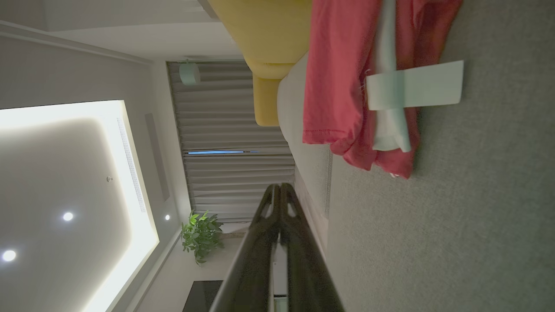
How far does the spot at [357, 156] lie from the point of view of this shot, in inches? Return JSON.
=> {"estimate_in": 7.3}
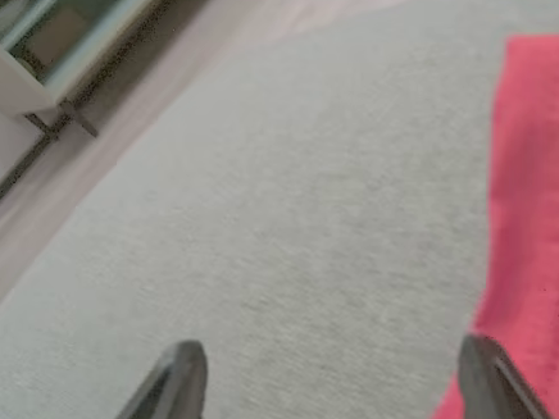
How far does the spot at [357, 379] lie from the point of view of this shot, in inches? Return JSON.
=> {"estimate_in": 6.9}
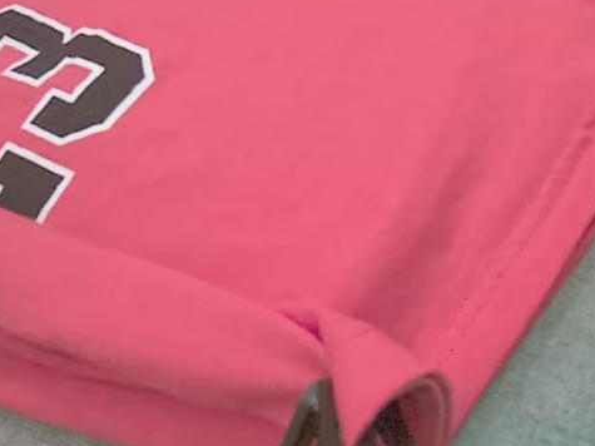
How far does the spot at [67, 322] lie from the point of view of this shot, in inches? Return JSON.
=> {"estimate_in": 5.7}
